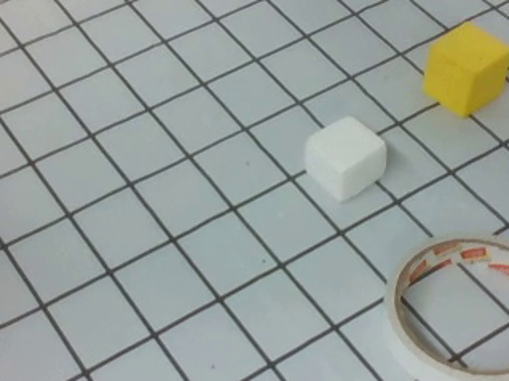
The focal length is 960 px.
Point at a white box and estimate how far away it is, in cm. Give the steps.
Location: (343, 153)
Edge pixels: (320, 130), (372, 182)
Size in the image = √((372 - 320)² + (182 - 130)²) = 74 px
Physical size ≈ 4.1 cm
Depth = focal length × physical size / size in the image = 960 × 4.1 / 74 = 53.2 cm
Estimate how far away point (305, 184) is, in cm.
55.3
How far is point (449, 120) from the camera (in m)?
0.582
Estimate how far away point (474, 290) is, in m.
0.507
